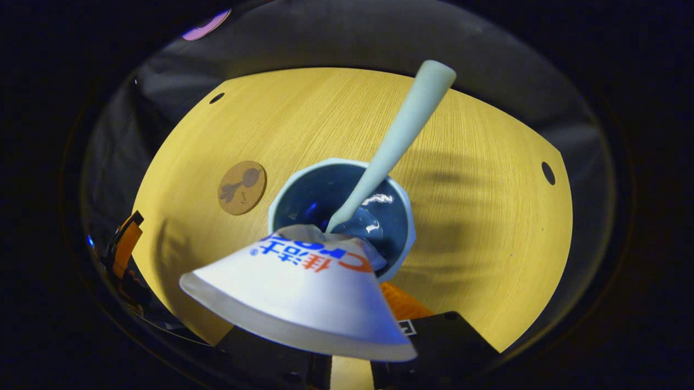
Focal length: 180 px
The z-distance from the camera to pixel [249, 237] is 7.3in.
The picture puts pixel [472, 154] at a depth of 7.5in.
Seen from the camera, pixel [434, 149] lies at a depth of 7.9in.
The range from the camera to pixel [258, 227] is 7.5in.
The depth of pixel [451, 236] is 6.3in.
